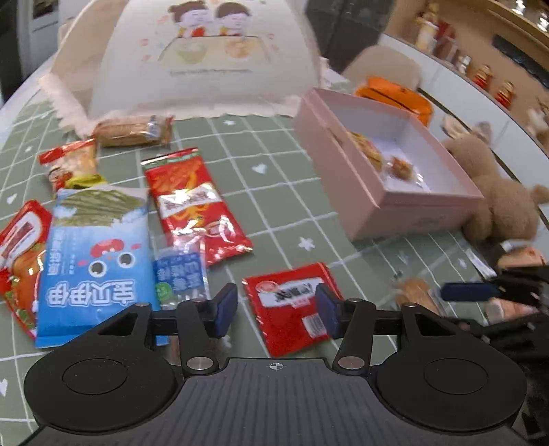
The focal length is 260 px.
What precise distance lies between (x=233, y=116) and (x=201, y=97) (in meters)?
0.053

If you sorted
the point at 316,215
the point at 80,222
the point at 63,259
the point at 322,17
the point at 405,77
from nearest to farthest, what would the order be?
the point at 63,259 → the point at 80,222 → the point at 316,215 → the point at 405,77 → the point at 322,17

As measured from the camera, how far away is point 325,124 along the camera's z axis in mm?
264

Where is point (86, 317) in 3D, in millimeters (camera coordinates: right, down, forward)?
(-117, 56, 120)

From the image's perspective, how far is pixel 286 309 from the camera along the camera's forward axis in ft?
0.570

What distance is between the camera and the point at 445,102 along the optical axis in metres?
0.883

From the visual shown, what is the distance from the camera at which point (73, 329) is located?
112 millimetres

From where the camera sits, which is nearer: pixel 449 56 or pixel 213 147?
pixel 213 147

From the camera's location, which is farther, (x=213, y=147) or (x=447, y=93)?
(x=447, y=93)

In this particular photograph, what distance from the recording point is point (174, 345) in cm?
14.5

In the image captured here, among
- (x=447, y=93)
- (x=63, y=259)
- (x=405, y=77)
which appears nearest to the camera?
(x=63, y=259)

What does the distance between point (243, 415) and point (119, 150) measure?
29.1cm

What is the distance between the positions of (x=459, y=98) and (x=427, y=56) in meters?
0.274

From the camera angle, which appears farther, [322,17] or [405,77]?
[322,17]

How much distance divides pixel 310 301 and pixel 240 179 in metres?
0.138

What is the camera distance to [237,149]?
284 millimetres

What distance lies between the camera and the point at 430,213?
0.766 feet

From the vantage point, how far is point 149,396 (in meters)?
0.044

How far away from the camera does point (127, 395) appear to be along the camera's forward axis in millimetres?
42

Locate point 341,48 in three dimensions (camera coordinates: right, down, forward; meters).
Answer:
(0.428, -1.154, 1.337)

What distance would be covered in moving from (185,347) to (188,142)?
25.7 cm

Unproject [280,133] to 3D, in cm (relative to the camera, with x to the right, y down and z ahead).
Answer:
(0.6, -12.2, 32.4)

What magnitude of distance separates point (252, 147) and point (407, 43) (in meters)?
1.275
